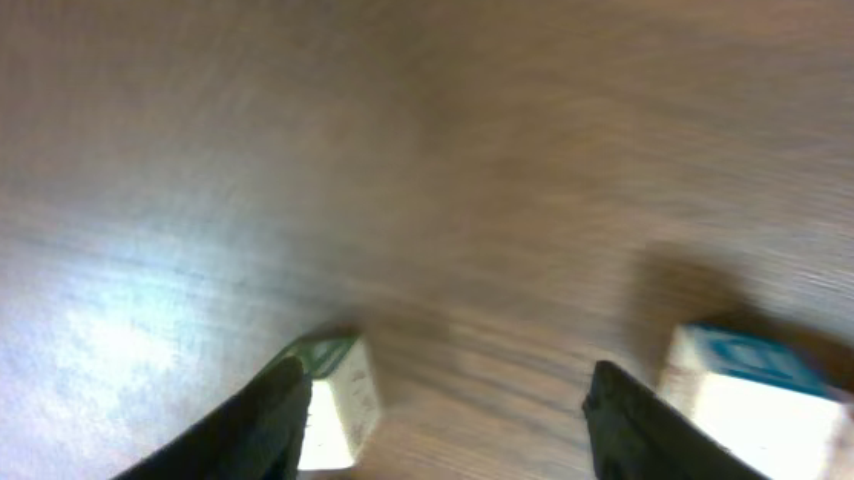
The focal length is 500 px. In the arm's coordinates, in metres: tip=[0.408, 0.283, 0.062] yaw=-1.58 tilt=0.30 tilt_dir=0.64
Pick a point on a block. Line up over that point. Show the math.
Block: at (741, 385)
Where the gripper would land: (484, 273)
Gap right in the image ≈ 0.069 m
Gap up in the image ≈ -0.017 m
Image right, in the arm's axes = (cos(yaw), sin(yaw)) = (cos(-1.58), sin(-1.58)) = (-0.009, -1.000)
Image up, in the arm's axes = (-sin(yaw), cos(yaw)) = (1.000, -0.009)
Move = gap right × image right + gap up × image up = 0.069 × (-0.009, -1.000) + (-0.017) × (1.000, -0.009) = (-0.018, -0.069) m
Target = tip + move = (0.408, 0.283) + (-0.018, -0.069) = (0.390, 0.214) m
Distance to move = √((-0.018)² + (-0.069)²) = 0.071 m
Lined up before the move (within 0.02 m)? 0.071 ≥ 0.02, so no
